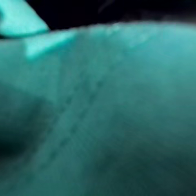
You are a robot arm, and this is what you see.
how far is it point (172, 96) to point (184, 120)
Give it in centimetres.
0.9 cm
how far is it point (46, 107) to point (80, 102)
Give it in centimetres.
1.6 cm
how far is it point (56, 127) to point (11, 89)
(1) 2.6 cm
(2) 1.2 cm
(1)
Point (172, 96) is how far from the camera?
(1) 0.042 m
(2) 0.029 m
(1)
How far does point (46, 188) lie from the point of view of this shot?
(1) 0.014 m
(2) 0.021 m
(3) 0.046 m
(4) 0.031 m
(3)
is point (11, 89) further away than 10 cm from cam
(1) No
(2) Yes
(1)
